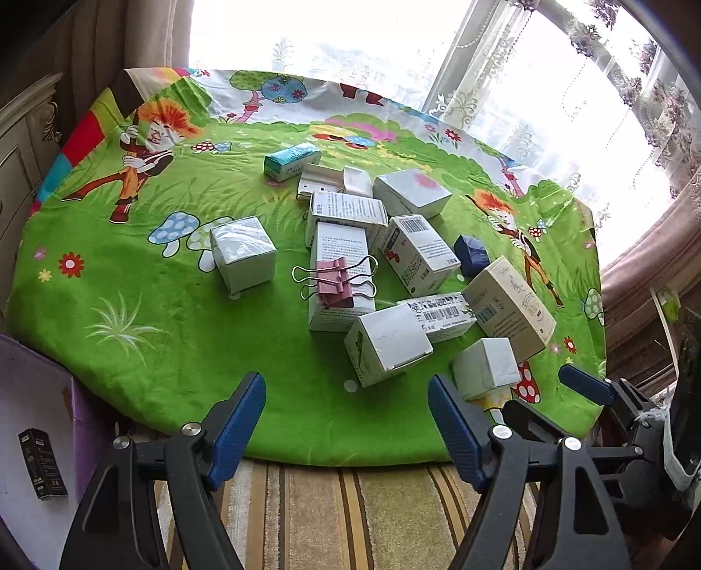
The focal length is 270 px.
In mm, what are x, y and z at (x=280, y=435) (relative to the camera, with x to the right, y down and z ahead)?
(-40, 82, 150)

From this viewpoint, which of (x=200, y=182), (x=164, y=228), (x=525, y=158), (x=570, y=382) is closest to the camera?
(x=570, y=382)

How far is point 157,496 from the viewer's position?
0.098 metres

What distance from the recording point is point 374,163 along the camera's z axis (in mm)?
379

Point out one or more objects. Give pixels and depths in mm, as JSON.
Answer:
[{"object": "green cartoon cloth", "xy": [263, 342], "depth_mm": 188}]

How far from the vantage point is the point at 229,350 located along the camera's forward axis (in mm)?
177

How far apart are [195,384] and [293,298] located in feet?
0.332

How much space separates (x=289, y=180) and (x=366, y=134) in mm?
253

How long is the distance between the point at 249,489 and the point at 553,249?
0.555 metres

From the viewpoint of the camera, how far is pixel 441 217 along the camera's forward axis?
1.116ft

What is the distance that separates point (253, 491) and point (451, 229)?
352mm

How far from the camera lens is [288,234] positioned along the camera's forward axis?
0.248 metres

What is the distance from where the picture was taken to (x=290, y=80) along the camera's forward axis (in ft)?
1.419

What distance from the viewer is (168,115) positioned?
28.2cm

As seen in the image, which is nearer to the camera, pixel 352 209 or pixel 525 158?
pixel 352 209

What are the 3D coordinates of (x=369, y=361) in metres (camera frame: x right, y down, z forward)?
(0.015, 0.037, 0.170)

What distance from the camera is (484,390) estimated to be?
0.575ft

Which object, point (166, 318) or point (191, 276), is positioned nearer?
point (166, 318)
